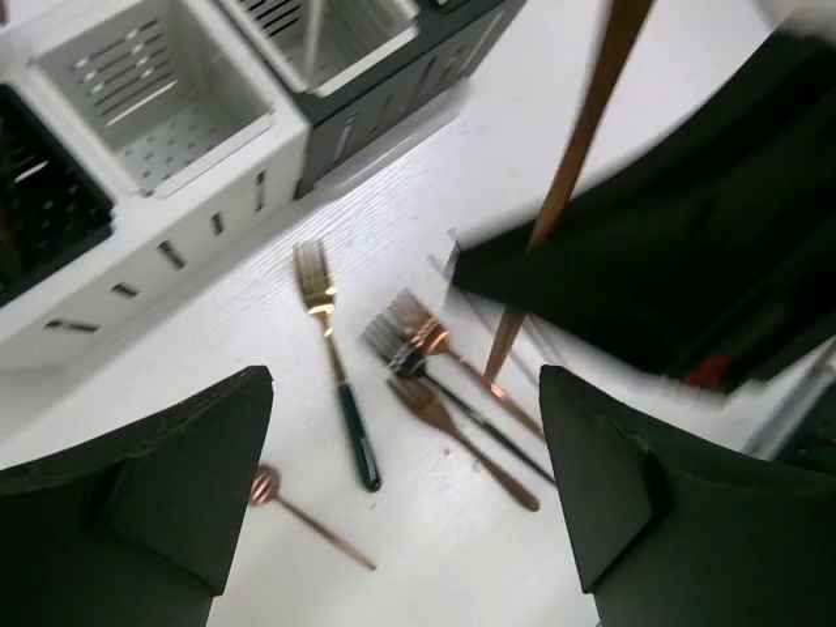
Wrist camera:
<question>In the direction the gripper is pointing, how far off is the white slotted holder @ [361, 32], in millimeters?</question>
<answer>266 millimeters</answer>
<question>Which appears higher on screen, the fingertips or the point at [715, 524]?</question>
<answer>the fingertips</answer>
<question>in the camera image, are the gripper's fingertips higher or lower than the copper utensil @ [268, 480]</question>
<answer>higher</answer>
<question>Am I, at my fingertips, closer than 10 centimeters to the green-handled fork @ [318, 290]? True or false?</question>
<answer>false</answer>
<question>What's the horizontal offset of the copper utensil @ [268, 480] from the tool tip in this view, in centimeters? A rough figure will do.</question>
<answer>left 10 centimeters</answer>
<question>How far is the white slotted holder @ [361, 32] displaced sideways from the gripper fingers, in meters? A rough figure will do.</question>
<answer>left 0.03 meters</answer>
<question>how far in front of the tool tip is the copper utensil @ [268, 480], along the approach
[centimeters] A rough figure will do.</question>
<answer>6 centimeters</answer>
